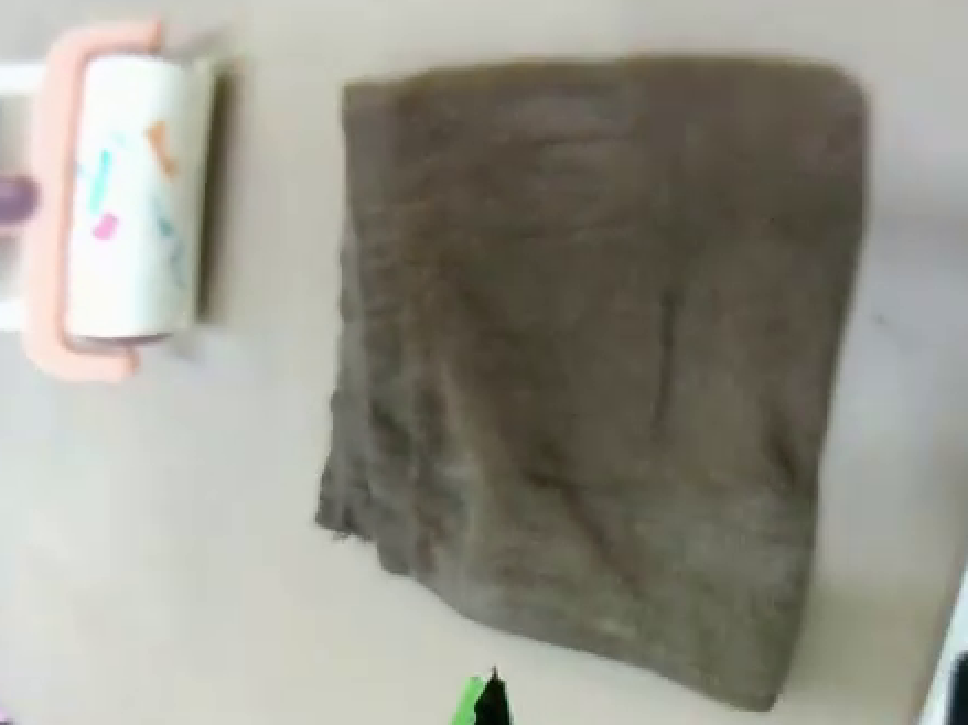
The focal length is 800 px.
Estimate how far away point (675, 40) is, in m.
0.197
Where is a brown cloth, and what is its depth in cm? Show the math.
Location: (603, 254)
Endpoints: (573, 646), (610, 63)
Span in pixels = sqrt((610 - 573)^2 + (646 - 63)^2) = 584 px
Actual span: about 16.3 cm
Depth = focal length * actual span / span in pixels = 800 * 16.3 / 584 = 22.3 cm
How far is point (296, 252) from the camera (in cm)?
27.1
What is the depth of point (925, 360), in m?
0.182
